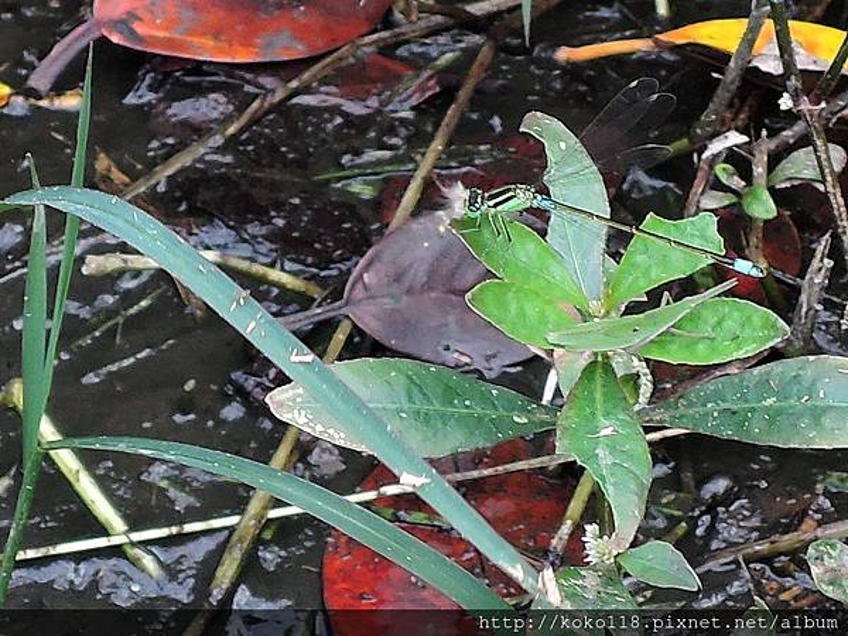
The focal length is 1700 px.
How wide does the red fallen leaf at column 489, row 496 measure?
Looks like 20mm.
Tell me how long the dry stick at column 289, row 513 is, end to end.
About 73mm.
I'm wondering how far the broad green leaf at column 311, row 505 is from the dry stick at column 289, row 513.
The distance is about 35mm.
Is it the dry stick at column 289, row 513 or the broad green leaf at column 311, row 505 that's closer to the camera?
It's the broad green leaf.
